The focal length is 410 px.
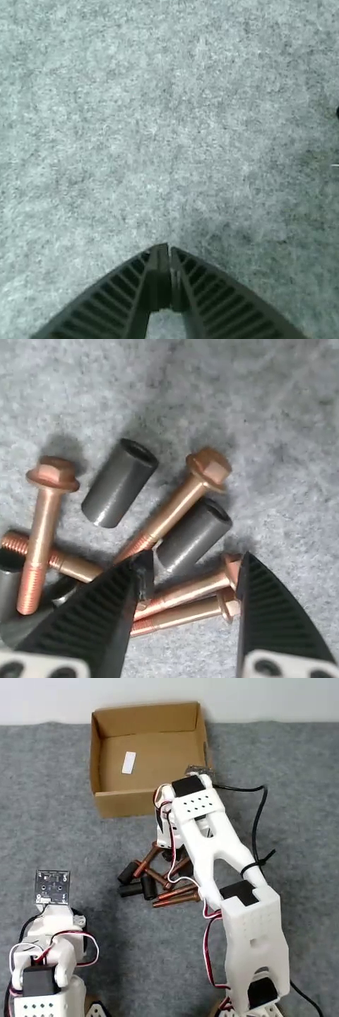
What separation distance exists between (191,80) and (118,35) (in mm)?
40

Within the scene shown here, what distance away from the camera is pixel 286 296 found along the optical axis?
14.7 centimetres

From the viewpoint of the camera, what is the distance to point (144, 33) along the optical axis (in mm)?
188

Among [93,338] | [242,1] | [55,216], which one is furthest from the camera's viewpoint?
[242,1]

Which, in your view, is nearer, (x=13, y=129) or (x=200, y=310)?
(x=200, y=310)

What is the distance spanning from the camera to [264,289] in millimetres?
148

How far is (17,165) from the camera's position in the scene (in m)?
0.174

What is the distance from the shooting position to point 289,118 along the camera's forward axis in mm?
168

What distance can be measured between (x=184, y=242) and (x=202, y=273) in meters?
0.043

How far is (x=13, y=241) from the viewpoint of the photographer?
0.538 feet

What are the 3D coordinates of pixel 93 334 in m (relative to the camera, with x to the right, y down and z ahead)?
(-0.016, 0.035, 0.088)

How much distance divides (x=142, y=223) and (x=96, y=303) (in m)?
0.064

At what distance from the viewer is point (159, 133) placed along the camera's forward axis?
172mm

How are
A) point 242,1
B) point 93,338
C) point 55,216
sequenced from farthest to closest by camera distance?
point 242,1 > point 55,216 > point 93,338

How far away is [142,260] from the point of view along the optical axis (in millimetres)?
118

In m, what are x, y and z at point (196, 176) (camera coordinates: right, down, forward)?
(0.011, 0.003, 0.164)

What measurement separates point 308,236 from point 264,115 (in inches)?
2.06

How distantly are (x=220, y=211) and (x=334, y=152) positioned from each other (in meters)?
0.051

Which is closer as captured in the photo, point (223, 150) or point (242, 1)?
point (223, 150)

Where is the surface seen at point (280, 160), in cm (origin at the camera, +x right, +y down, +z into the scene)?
(4.4, -0.4, 16.3)

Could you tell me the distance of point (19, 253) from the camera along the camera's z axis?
162 mm

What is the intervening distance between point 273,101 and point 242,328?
0.355 feet
